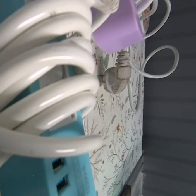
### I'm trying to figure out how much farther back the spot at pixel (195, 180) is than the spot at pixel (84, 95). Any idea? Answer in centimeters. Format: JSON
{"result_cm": 54.5}

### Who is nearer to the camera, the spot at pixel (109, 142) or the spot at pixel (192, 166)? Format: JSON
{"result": "spot at pixel (109, 142)"}

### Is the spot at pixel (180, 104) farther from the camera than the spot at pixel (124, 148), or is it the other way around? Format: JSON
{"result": "spot at pixel (180, 104)"}

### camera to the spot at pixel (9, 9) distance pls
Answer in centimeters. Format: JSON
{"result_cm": 7.3}

